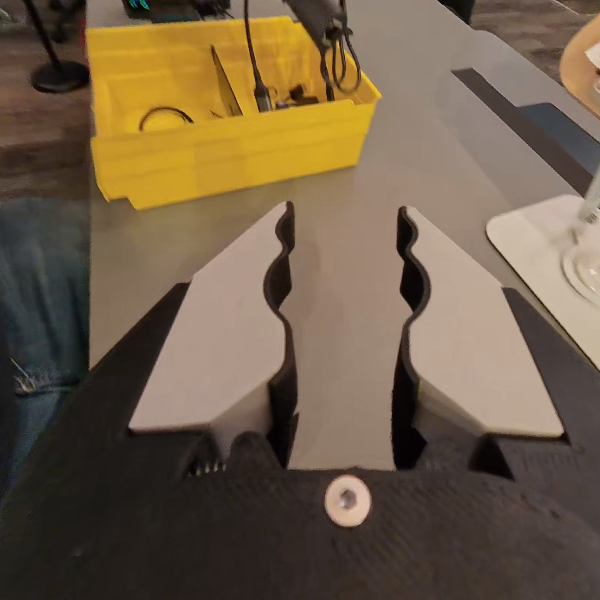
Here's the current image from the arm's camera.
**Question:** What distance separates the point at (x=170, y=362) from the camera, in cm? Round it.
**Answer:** 8 centimetres

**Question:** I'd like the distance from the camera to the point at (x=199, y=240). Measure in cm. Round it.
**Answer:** 40 centimetres

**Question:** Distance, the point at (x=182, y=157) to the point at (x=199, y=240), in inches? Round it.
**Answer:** 3 inches

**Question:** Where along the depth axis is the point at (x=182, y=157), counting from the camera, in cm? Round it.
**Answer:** 37 centimetres

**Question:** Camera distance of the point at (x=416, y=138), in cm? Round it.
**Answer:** 49 centimetres

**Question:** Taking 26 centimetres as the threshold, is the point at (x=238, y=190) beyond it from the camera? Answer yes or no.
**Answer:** Yes

